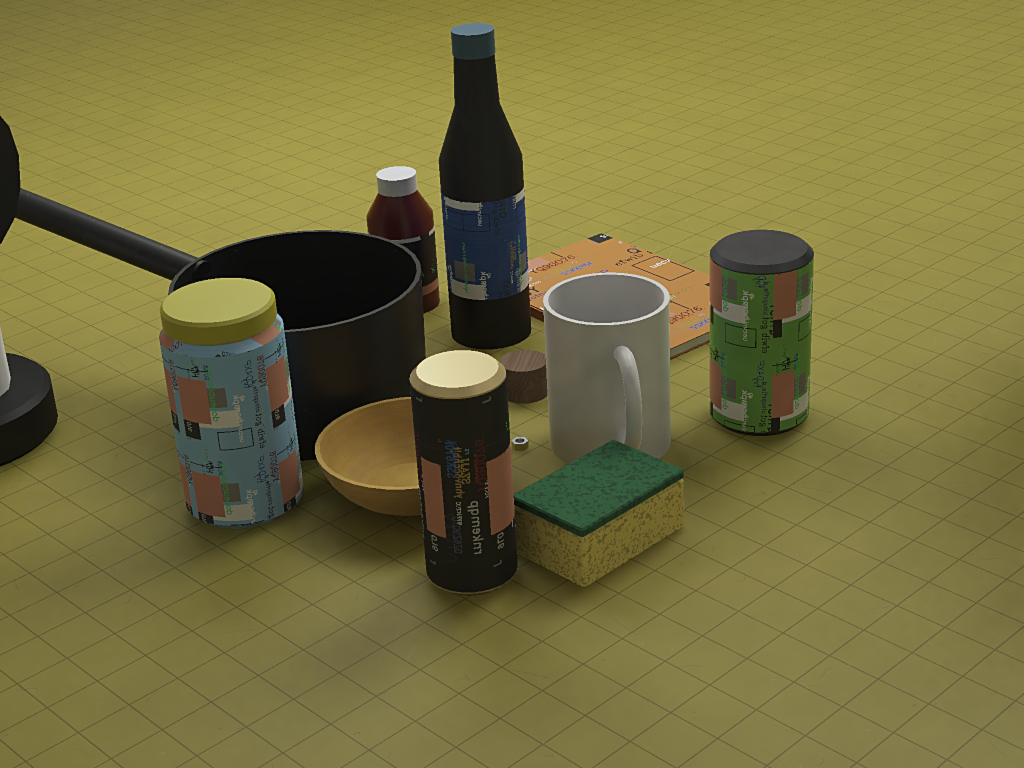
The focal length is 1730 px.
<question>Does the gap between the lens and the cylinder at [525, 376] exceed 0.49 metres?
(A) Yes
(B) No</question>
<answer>A</answer>
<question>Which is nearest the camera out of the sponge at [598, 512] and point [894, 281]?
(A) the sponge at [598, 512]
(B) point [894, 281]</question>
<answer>A</answer>
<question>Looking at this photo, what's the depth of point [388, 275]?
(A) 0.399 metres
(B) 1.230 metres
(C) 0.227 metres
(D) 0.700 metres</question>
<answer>B</answer>
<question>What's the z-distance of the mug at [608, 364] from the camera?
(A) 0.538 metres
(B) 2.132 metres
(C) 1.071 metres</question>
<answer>C</answer>
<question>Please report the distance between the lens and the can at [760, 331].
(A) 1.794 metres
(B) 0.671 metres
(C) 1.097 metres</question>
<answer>C</answer>
